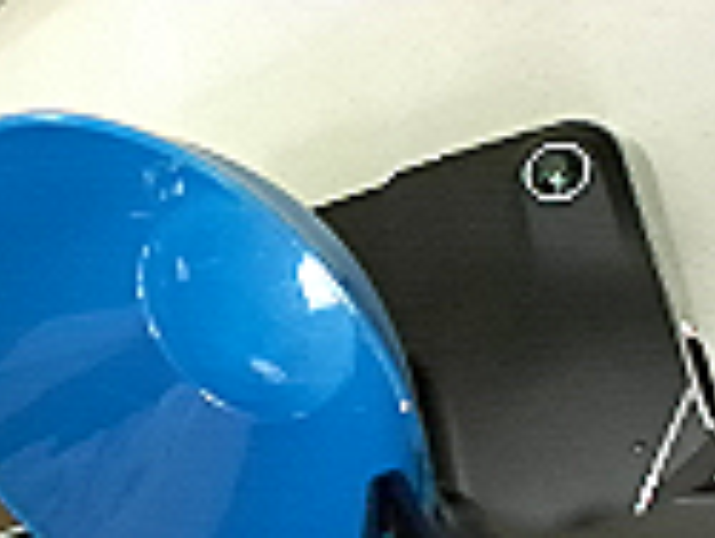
Operator: Point [117, 466] and point [580, 243]: distance in centimeters?
Robot: 39.1
Operator: Tell me the distance between point [8, 294] and point [500, 449]. Report lengths in centimeters.
Robot: 39.2
Operator: Which one is closer to the lens, point [71, 266] or point [500, 449], in this image?
Robot: point [71, 266]
Operator: How far away does point [14, 357] sit from the point where this was shot in centimeters?
Robot: 17.6
Operator: What's the distance to point [117, 466] from the camera position in centimeters?
Robot: 18.3
Operator: distance camera point [8, 294]
Report lengths in centimeters.
Robot: 17.2
Operator: Which is closer: point [94, 123], point [580, 243]?
Robot: point [94, 123]
Operator: Between point [71, 266] and point [94, 123], what's the distance in centimeters?
Robot: 6.3
